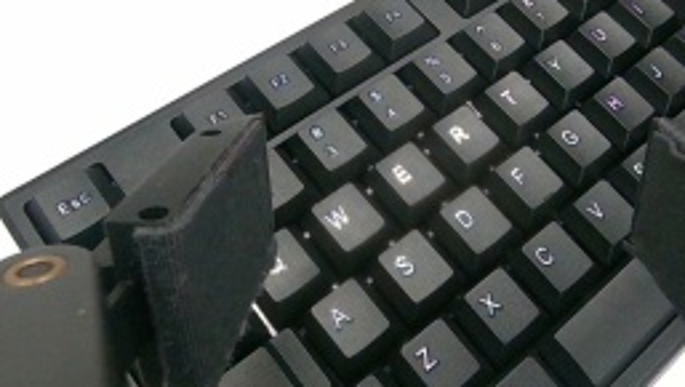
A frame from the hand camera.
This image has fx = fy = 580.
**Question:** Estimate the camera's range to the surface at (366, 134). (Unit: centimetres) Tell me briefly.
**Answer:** Its depth is about 15.1 cm.

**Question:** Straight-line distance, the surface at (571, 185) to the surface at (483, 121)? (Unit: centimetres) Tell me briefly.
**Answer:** Close to 2.9 cm.

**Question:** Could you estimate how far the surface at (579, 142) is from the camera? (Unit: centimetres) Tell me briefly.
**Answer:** It's about 14.5 cm away.

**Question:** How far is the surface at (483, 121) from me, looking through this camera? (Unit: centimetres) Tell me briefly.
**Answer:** 15.4 cm.

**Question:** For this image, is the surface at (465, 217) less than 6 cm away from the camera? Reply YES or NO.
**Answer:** NO

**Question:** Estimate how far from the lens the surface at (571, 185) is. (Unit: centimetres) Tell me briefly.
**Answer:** I'd say 14.4 cm.

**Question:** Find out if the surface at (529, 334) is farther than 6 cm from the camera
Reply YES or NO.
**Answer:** YES

